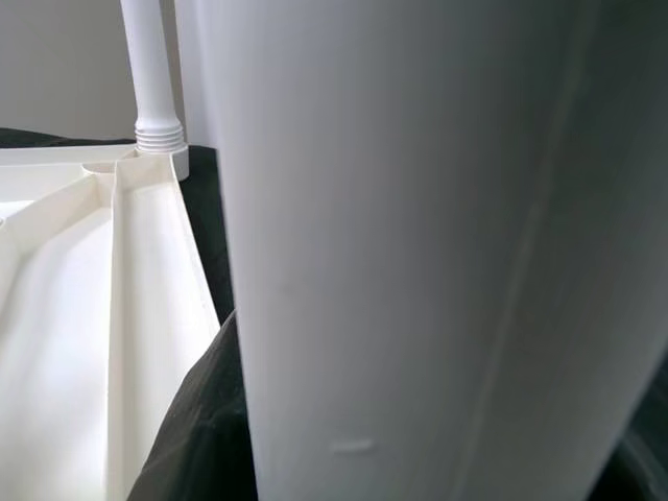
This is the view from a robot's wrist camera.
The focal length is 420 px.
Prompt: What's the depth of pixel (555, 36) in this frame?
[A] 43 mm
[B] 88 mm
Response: A

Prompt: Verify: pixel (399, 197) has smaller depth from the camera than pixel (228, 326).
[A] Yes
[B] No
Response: A

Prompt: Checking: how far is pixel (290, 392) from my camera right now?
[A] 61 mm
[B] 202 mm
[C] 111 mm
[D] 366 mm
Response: A

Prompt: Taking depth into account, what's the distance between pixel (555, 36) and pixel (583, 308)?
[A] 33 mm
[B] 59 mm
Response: A

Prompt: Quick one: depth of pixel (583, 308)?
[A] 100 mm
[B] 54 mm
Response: B

